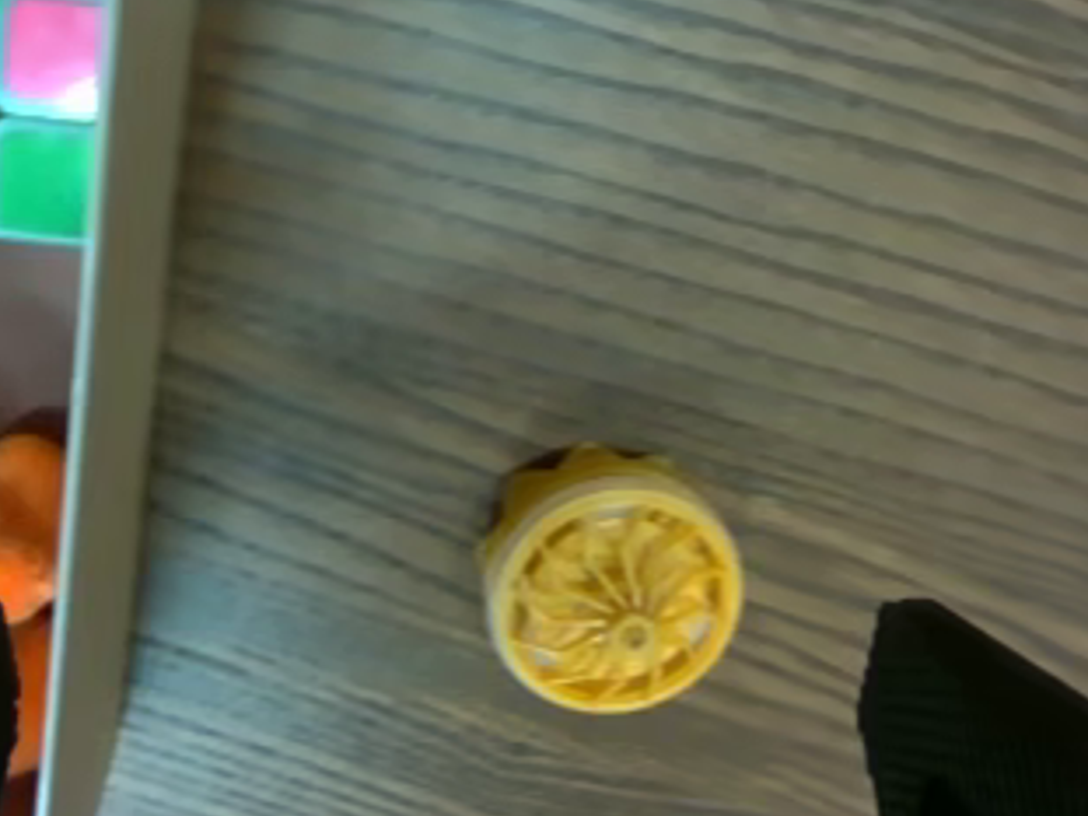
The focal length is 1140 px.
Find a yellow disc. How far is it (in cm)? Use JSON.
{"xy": [606, 555], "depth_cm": 22.3}
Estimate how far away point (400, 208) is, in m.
0.229
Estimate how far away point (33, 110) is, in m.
0.166
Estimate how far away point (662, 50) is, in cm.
22.7
